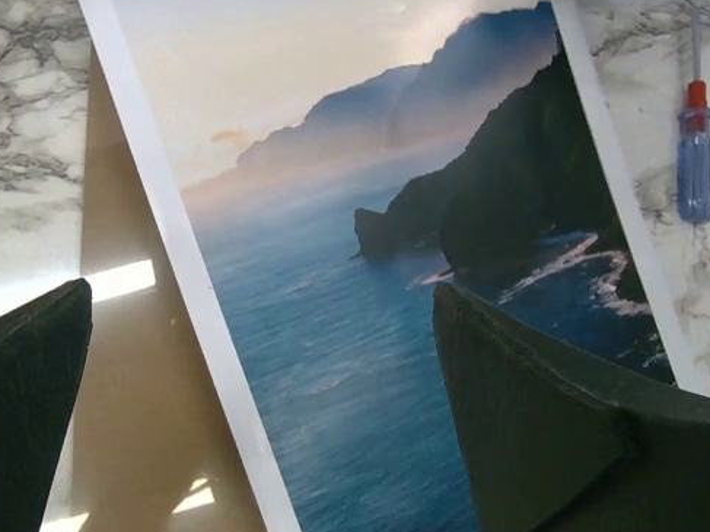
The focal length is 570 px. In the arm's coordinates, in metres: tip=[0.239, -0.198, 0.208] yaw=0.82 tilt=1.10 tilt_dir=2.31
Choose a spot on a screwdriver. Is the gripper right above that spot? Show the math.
Screwdriver: pixel (696, 143)
Going straight down, the gripper lands at: (220, 326)
Error right in the picture ≈ 0.329 m
Error up in the picture ≈ 0.128 m
Picture right, in the arm's axes = (cos(yaw), sin(yaw)) = (cos(0.82), sin(0.82)) = (0.682, 0.731)
Picture up, in the arm's axes = (-sin(yaw), cos(yaw)) = (-0.731, 0.682)
Move = error right × picture right + error up × picture up = 0.329 × (0.682, 0.731) + 0.128 × (-0.731, 0.682) = (0.131, 0.328) m
Goal = tip + move = (0.239, -0.198) + (0.131, 0.328) = (0.370, 0.130) m
Distance to move = √(0.131² + 0.328²) = 0.353 m
Lined up (within 0.02 m)? 0.353 ≥ 0.02, so no
